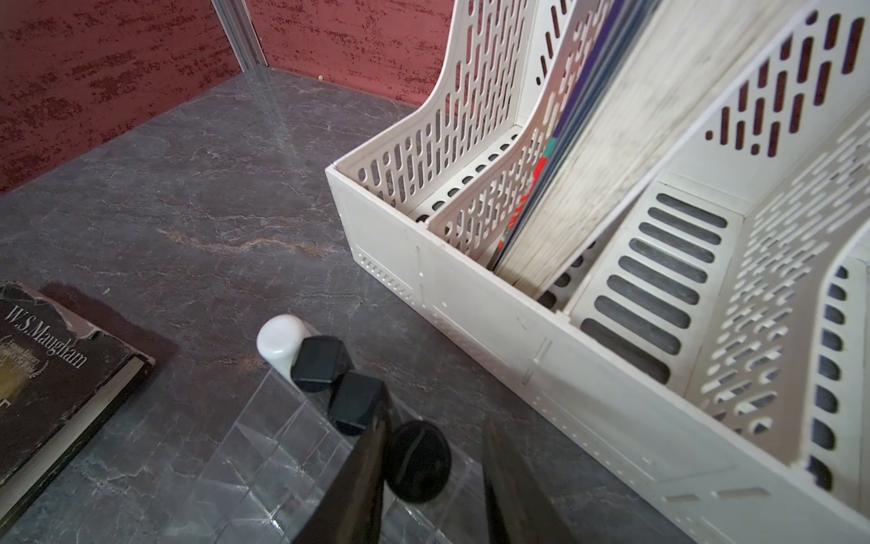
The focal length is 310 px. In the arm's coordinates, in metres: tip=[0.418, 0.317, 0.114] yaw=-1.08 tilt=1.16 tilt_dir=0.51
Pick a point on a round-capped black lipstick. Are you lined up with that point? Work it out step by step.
Round-capped black lipstick: pixel (418, 461)
Spot straight below the gripper: (431, 440)
Offset right in the picture ≈ -0.002 m
Offset up in the picture ≈ -0.007 m
Picture right, in the arm's axes = (cos(yaw), sin(yaw)) = (cos(-1.08), sin(-1.08)) = (0.471, -0.882)
Picture up, in the arm's axes = (-sin(yaw), cos(yaw)) = (0.882, 0.471)
Move = offset right × picture right + offset up × picture up = -0.002 × (0.471, -0.882) + (-0.007) × (0.882, 0.471) = (-0.007, -0.002) m
Goal = tip + move = (0.418, 0.317) + (-0.007, -0.002) = (0.411, 0.315) m
Distance to move = √((-0.007)² + (-0.002)²) = 0.007 m
Lined up (within 0.02 m)? 0.007 < 0.02, so yes
